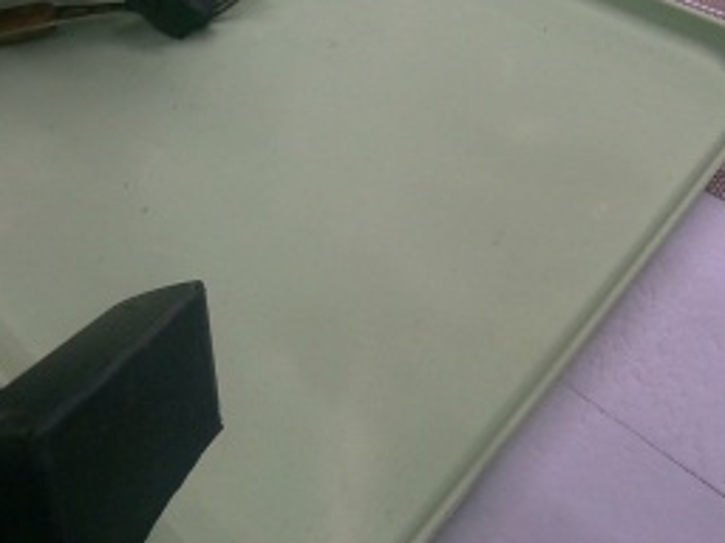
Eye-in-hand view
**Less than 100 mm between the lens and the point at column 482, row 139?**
no

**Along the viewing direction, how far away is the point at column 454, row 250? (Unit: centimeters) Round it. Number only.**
21

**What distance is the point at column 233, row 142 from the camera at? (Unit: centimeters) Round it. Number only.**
26

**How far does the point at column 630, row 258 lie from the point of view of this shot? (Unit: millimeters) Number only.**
192

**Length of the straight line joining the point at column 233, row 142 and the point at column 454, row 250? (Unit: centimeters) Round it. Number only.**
10

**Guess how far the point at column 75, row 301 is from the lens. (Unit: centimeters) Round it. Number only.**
23

